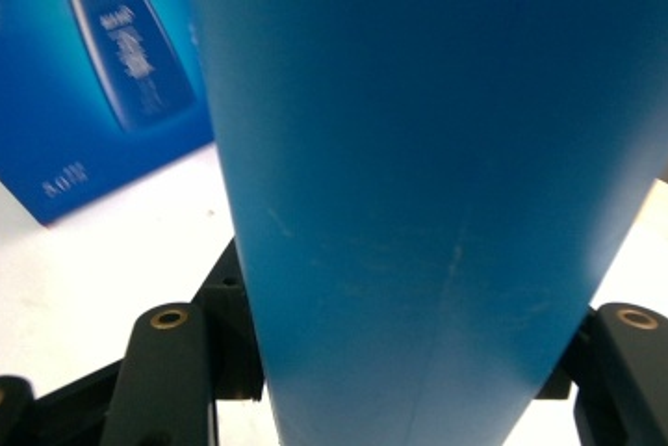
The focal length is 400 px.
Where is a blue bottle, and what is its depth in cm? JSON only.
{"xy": [141, 77], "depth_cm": 31.4}
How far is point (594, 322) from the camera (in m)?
0.071
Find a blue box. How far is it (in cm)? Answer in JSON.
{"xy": [77, 95], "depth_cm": 29.4}
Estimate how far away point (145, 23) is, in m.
0.293
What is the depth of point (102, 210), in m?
0.348
